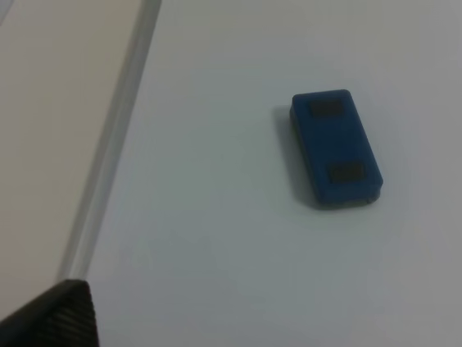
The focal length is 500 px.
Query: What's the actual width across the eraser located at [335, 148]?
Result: It's about 5.8 centimeters across.
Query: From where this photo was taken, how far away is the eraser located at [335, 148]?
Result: It's roughly 43.1 centimeters from the lens.
